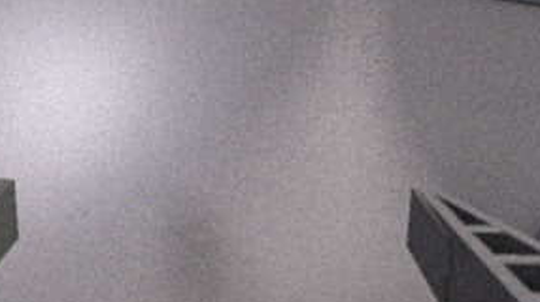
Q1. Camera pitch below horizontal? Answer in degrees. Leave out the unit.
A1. 86

